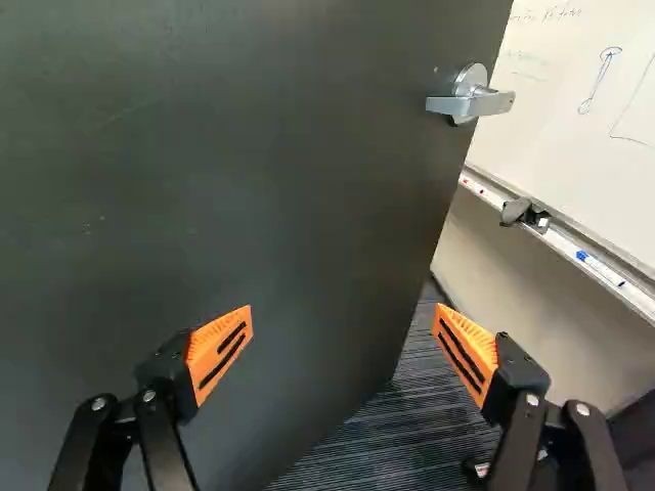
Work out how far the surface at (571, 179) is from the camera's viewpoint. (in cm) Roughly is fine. Roughly 66 cm.
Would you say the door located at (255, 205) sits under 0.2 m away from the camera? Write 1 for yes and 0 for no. 0
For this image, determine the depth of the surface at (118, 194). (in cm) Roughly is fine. 20 cm or so.
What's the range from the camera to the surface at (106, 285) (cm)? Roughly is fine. Around 22 cm.
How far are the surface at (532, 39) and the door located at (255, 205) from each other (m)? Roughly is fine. Best guess: 1.03 m.
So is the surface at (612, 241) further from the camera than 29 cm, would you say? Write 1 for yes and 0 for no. 1
